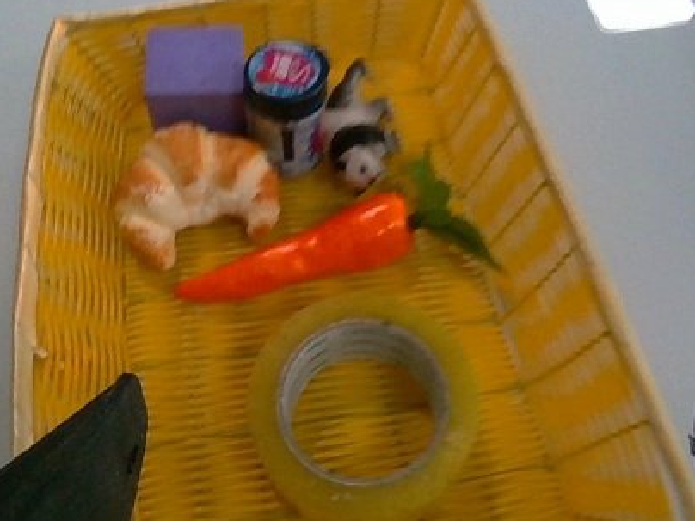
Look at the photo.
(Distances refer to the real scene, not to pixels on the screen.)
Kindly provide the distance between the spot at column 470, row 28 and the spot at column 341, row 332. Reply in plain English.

The spot at column 470, row 28 and the spot at column 341, row 332 sit about 8.8 inches from each other.

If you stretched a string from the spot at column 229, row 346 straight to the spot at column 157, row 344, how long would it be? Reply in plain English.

A straight line from the spot at column 229, row 346 to the spot at column 157, row 344 would be 1.6 inches long.

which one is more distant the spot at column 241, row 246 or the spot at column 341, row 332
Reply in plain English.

Comparing the spot at column 241, row 246 with the spot at column 341, row 332, the object at greater depth is the spot at column 241, row 246.

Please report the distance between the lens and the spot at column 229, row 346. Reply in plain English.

By my estimate, the spot at column 229, row 346 is 15.2 inches from the camera.

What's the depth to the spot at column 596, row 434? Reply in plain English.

The camera is separated from the spot at column 596, row 434 by 13.0 inches.

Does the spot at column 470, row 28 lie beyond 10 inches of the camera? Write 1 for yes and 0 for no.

1

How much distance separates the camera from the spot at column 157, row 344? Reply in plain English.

From where the picture was taken, the spot at column 157, row 344 is about 15.1 inches away.

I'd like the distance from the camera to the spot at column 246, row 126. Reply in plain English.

The distance between the lens and the spot at column 246, row 126 is 16.3 inches.

